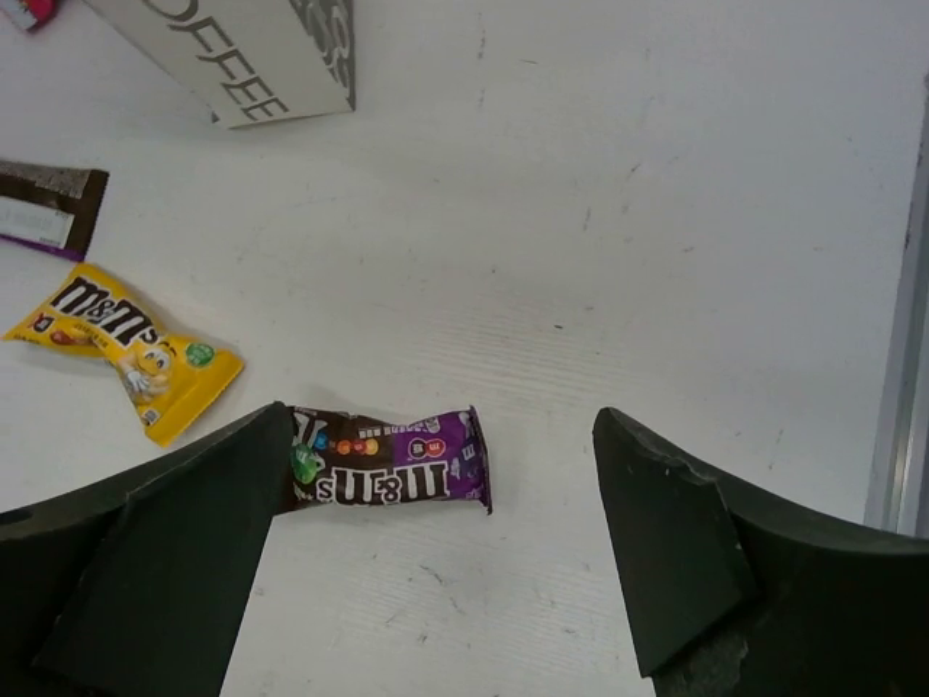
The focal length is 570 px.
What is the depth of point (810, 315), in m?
0.332
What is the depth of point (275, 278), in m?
0.354
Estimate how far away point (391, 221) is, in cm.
35.4
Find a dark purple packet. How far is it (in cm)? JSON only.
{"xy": [350, 461], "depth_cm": 30.8}
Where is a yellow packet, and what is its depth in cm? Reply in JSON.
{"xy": [172, 373], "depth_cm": 32.2}
